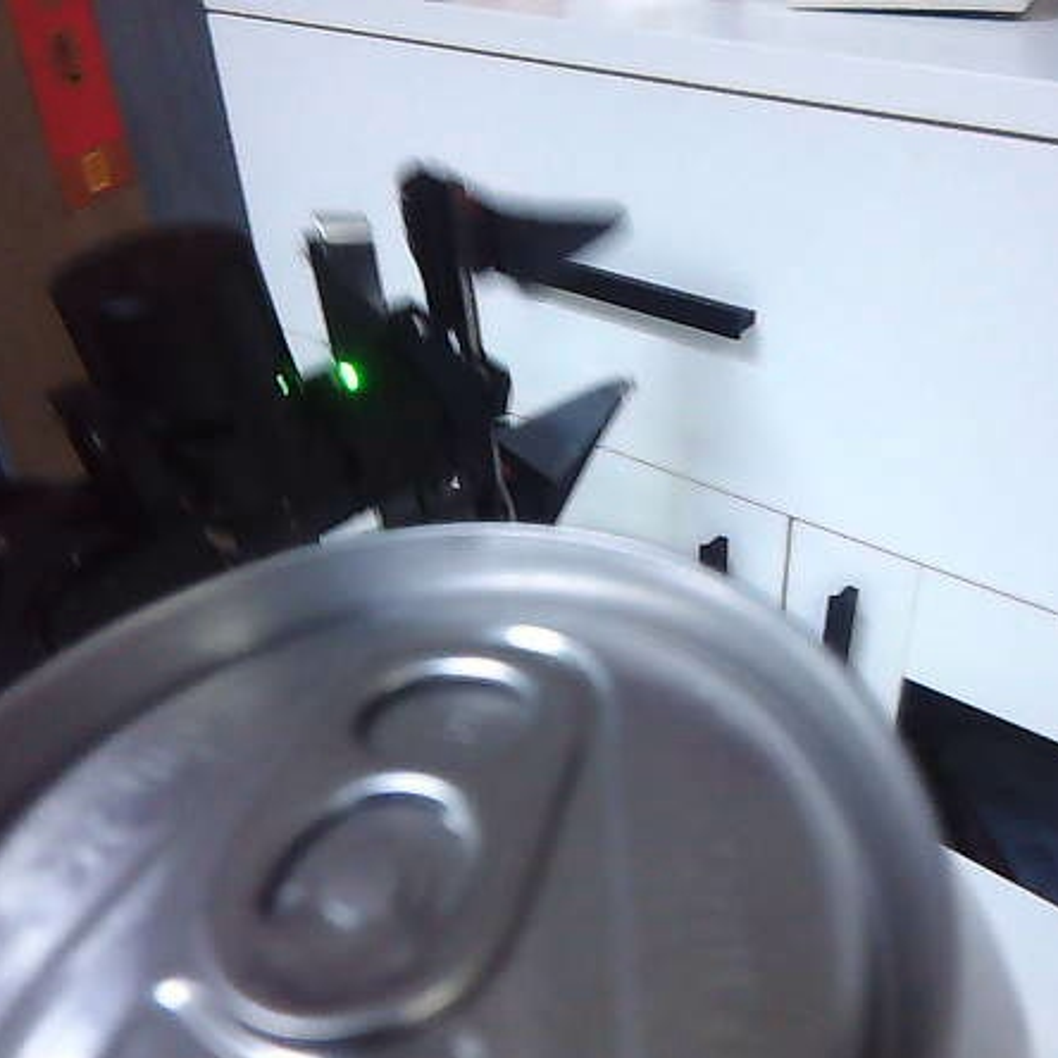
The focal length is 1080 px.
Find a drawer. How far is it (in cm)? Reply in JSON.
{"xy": [1032, 368], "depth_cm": 43.1}
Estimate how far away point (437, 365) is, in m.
0.407
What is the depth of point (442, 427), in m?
0.412
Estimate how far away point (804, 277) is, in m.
0.476
